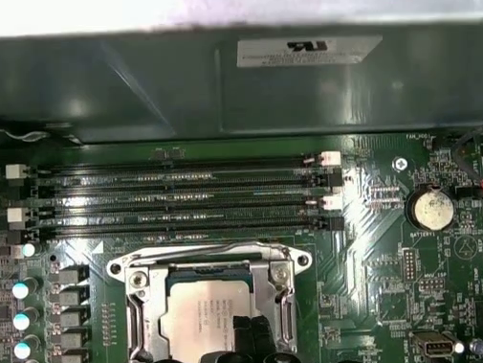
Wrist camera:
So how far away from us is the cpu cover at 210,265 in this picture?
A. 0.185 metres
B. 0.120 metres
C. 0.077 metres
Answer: A
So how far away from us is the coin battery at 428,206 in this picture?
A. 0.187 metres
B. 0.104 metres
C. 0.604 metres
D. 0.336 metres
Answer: A
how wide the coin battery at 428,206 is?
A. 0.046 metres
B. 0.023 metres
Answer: B
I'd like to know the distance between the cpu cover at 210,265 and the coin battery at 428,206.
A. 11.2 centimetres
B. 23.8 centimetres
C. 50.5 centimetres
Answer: A
